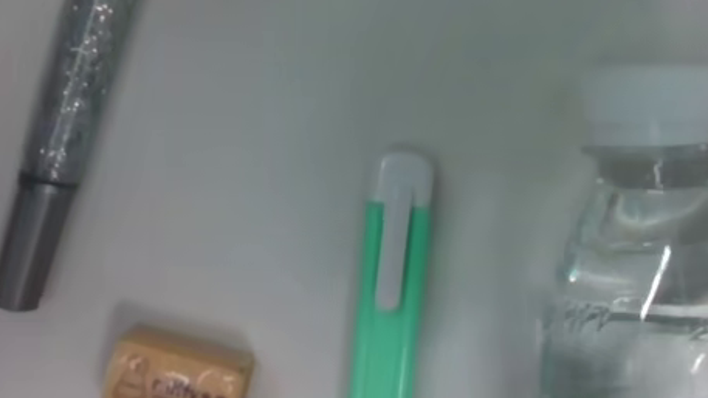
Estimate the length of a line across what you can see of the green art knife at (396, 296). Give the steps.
Actual size ≈ 1.6 cm
Edge pixels: (358, 293), (423, 299)
Size in the image = √((423 − 358)² + (299 − 293)²) = 65 px
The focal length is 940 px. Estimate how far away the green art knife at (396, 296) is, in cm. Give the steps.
Distance from the camera = focal length × actual size ÷ size in the image = 940 × 1.6 ÷ 65 = 23.1 cm
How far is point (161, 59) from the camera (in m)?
0.23
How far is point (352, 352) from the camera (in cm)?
23.5
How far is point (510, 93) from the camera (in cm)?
23.3
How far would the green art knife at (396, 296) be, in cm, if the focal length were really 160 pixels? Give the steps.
Distance from the camera = focal length × actual size ÷ size in the image = 160 × 1.6 ÷ 65 = 3.9 cm
